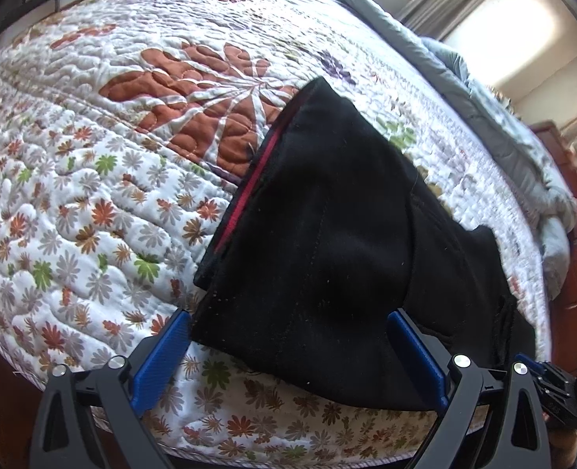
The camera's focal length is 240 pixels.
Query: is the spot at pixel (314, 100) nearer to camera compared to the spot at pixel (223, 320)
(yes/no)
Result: No.
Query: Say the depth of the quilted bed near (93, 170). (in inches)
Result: Around 4 inches.
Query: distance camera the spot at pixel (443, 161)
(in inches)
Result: Around 13 inches.
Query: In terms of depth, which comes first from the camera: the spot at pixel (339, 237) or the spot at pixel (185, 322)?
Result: The spot at pixel (185, 322).
